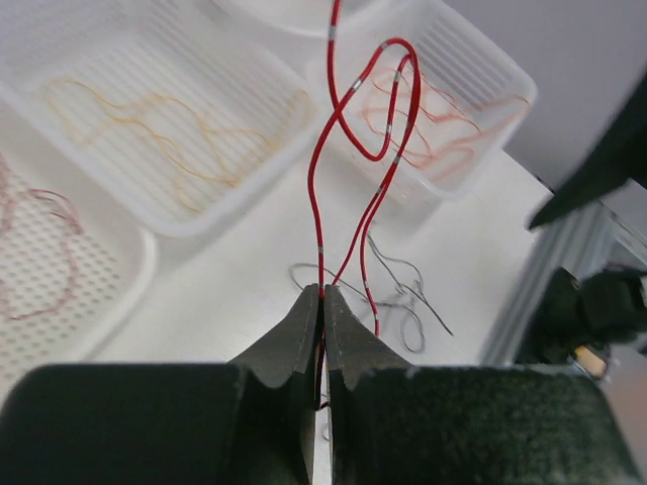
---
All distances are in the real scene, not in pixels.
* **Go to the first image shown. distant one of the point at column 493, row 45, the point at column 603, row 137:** the point at column 493, row 45
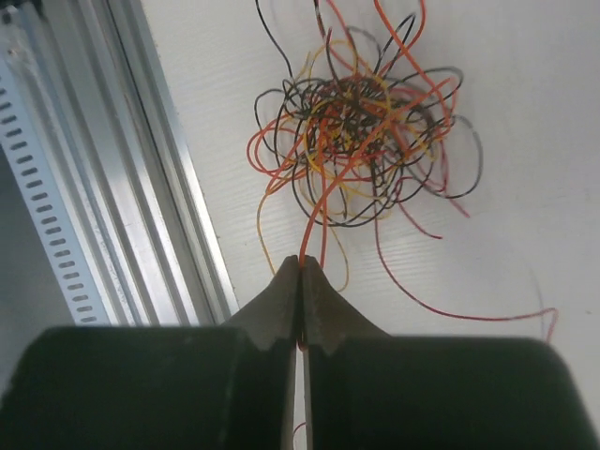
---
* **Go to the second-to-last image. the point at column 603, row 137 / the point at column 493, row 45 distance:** 52.8 cm
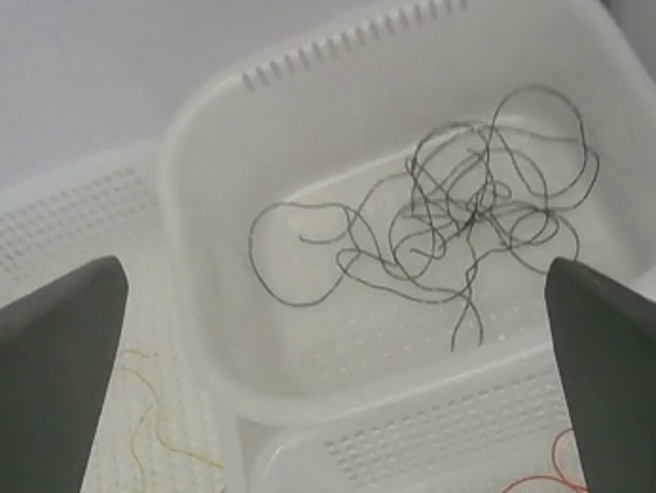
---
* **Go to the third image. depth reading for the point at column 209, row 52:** 56.8 cm
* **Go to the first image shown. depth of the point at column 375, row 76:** 67.7 cm
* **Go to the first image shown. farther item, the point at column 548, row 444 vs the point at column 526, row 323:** the point at column 526, row 323
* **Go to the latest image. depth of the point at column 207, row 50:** 56.6 cm
